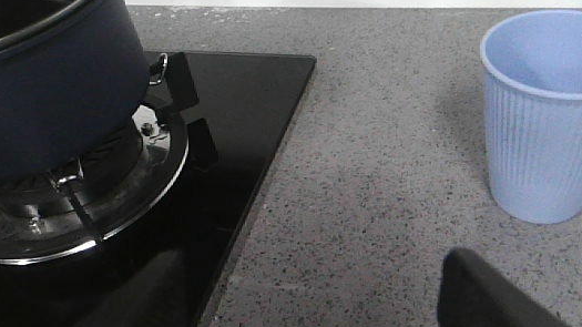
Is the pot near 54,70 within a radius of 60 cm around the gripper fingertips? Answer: yes
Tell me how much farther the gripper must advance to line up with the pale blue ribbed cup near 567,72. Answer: about 0.215 m
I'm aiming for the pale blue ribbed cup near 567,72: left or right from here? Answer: right
